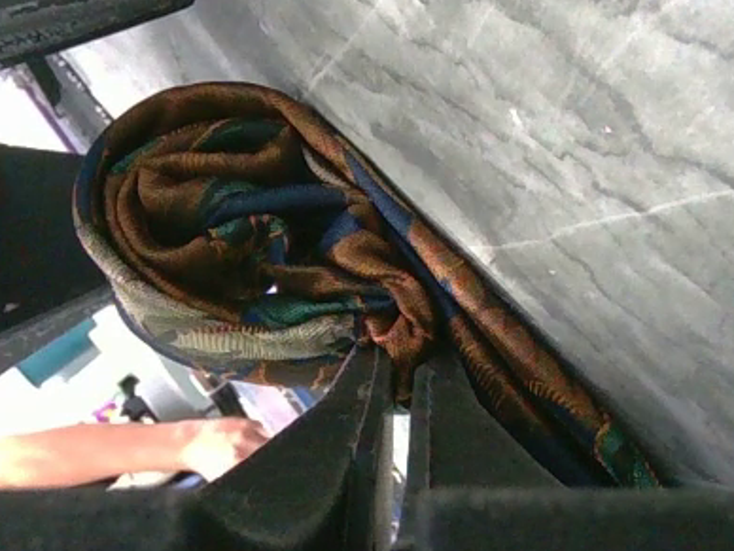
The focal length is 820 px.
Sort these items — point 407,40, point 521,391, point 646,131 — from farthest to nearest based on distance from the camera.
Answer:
1. point 521,391
2. point 407,40
3. point 646,131

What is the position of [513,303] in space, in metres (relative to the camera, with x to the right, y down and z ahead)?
(0.022, 0.004, 0.122)

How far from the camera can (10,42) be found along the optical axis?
0.414 feet

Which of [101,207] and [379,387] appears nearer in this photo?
[379,387]

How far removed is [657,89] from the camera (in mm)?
67

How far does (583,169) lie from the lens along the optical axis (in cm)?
8.4

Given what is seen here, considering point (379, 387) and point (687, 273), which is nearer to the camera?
point (687, 273)

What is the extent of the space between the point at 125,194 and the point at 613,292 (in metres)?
0.081

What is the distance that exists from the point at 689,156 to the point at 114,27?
96mm

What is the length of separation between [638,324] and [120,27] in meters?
0.092

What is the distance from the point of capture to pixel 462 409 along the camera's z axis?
0.102 m

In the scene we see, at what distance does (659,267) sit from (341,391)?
0.046 meters

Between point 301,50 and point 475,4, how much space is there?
0.173ft

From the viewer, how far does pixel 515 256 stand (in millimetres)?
111

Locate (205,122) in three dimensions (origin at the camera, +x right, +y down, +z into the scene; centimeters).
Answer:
(-2.8, -2.7, 14.4)

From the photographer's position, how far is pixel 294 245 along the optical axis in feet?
0.459

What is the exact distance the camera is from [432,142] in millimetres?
112

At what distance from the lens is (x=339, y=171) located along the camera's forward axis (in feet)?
0.450

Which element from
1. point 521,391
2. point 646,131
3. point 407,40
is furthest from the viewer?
point 521,391

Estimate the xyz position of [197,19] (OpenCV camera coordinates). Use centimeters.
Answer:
(-3.4, -5.2, 16.8)

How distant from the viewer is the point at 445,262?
0.125 metres

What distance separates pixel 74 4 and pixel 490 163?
0.070m
